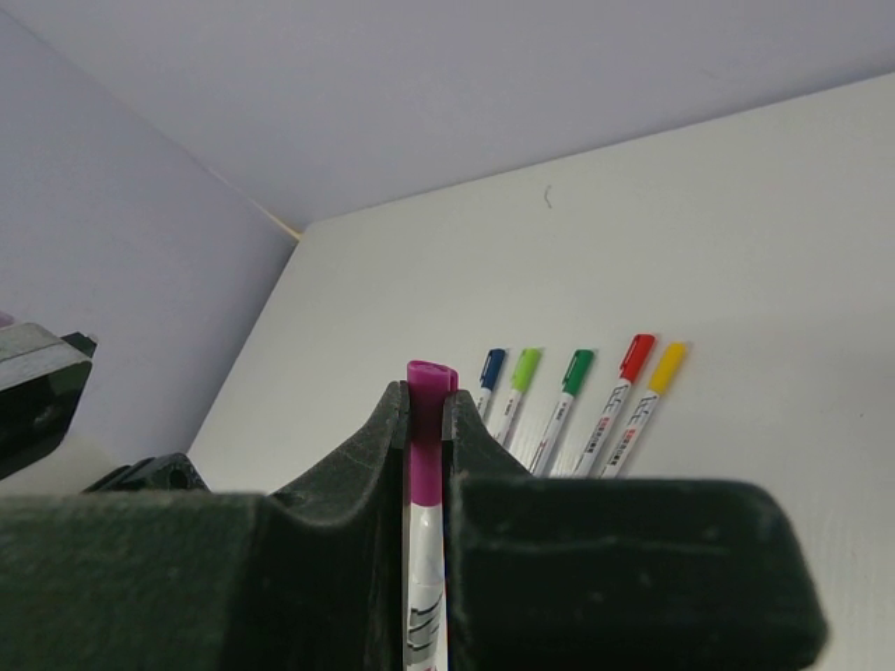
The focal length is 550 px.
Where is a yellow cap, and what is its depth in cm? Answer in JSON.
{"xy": [673, 357], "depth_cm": 40.5}
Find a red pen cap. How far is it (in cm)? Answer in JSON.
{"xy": [641, 345], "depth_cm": 42.3}
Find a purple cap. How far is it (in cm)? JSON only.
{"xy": [430, 380], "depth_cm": 14.3}
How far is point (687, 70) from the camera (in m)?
0.472
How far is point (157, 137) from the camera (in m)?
0.796
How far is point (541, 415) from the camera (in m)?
0.451
